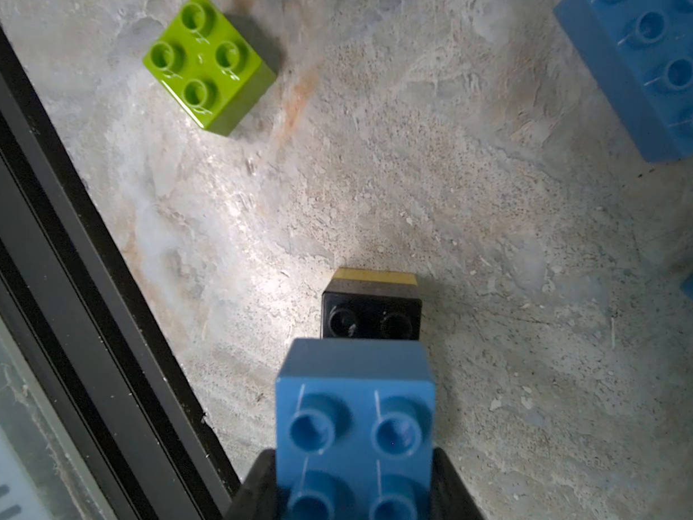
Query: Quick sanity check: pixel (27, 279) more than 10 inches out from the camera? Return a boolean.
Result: False
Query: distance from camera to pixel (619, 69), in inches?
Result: Looks like 4.8 inches.
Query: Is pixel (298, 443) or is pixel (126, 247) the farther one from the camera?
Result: Pixel (126, 247) is farther.
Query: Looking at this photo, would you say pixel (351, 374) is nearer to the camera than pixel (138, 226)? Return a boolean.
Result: True
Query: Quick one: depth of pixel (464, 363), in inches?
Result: It's about 6.3 inches away.
